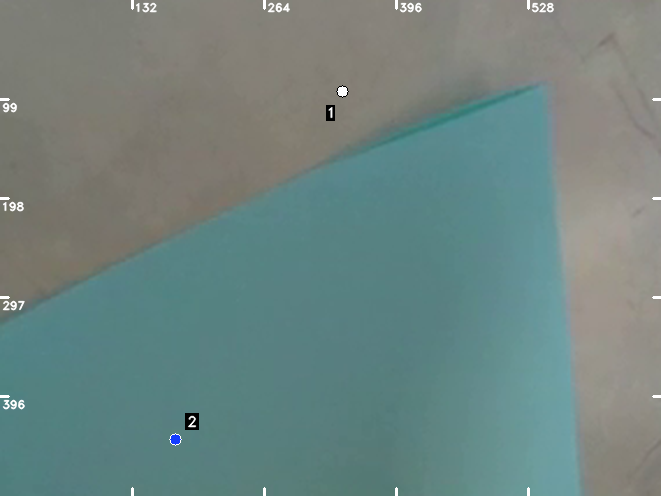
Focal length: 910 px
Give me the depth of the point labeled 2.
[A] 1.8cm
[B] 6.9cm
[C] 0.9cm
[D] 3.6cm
B
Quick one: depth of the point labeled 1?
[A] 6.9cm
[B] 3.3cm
A
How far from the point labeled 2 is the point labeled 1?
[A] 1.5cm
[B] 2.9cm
B
